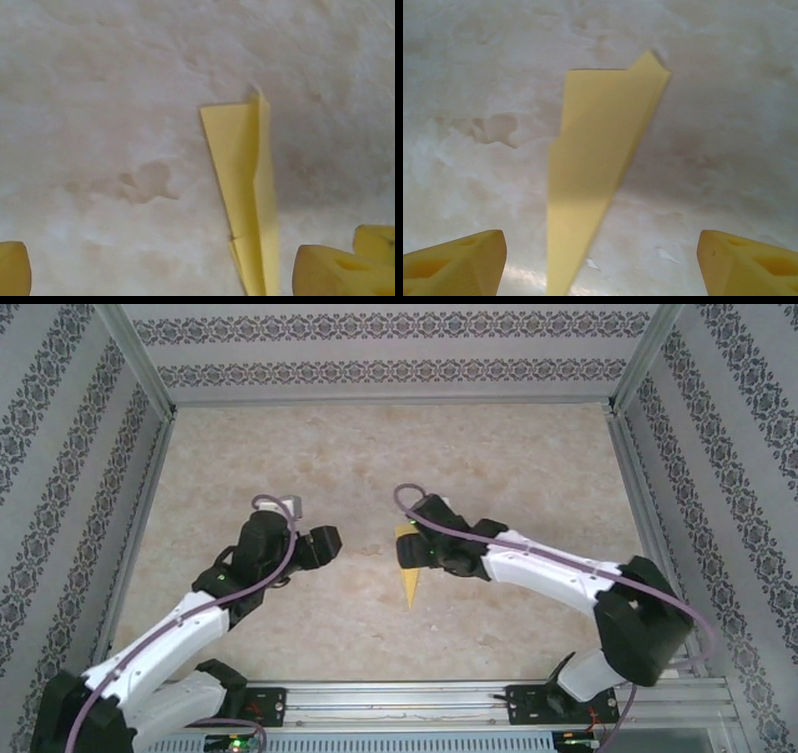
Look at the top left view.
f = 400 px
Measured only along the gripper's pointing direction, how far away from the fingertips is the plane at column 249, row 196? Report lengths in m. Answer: 0.179
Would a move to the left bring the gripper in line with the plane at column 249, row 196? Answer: nope
